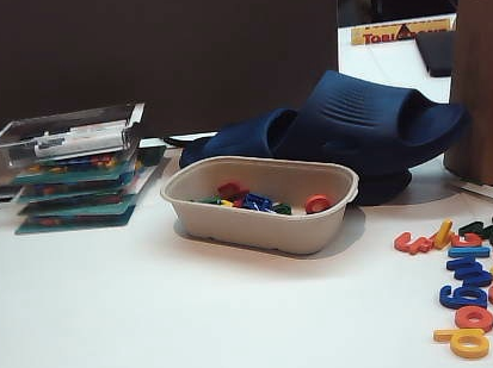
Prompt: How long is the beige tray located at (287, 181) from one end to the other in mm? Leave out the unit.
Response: 175

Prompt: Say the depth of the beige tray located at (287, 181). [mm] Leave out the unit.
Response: 564

